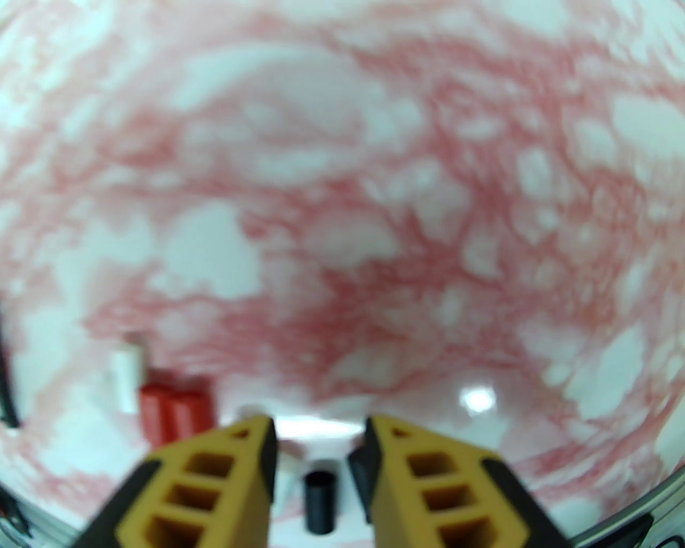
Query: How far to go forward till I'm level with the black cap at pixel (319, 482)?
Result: 12mm.
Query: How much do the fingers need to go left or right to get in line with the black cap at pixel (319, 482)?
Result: Left by 3mm.
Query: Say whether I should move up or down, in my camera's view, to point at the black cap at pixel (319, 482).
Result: Down.
